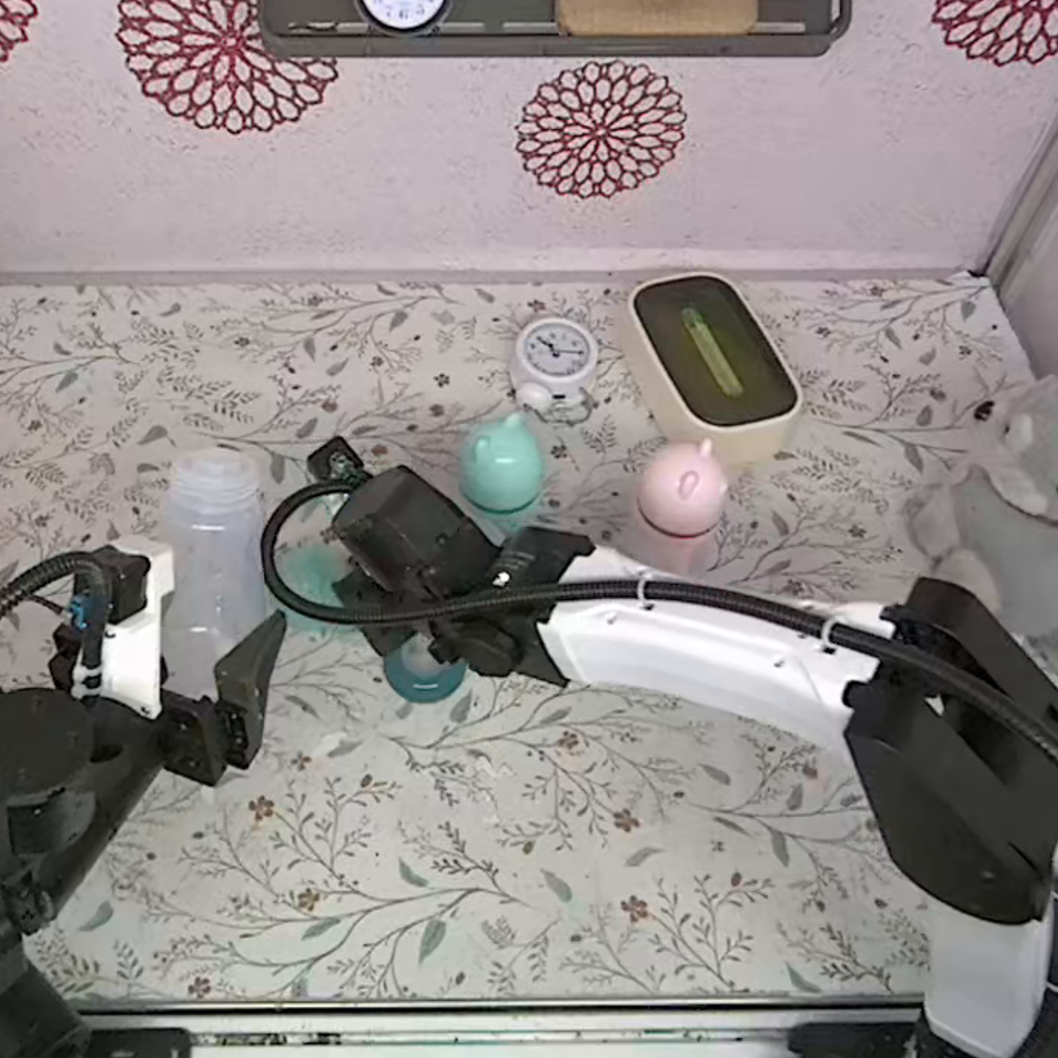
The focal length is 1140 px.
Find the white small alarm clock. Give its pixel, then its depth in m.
(558, 355), 1.135 m
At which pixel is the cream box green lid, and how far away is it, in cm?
(707, 369), 108.2 cm
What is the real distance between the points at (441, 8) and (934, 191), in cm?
60.9
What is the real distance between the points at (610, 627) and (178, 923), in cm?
44.8
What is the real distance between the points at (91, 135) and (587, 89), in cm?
49.2
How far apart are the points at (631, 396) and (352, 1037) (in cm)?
61.9
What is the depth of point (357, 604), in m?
0.792
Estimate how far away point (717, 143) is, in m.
1.159
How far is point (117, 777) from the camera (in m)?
0.593
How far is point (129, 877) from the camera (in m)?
0.845
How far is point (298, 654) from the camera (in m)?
0.968
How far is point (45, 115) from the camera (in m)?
1.119
